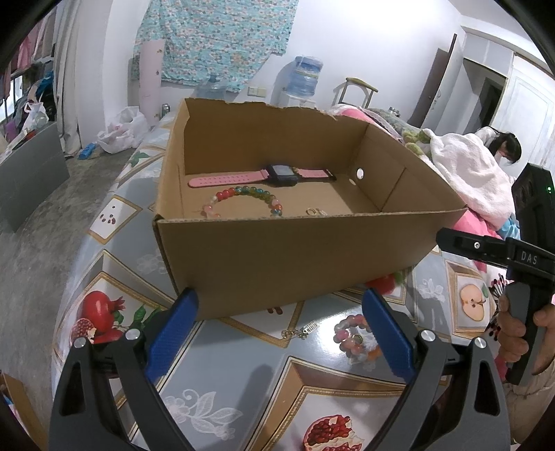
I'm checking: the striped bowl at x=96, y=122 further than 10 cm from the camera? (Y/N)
I can't spot any striped bowl.

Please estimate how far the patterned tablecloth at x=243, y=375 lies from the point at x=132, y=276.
12.8 cm

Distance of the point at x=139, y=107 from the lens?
122.5 cm

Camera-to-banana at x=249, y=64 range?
No banana in view, so I can't say.

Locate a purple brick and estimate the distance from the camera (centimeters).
I don't see any purple brick in this image.

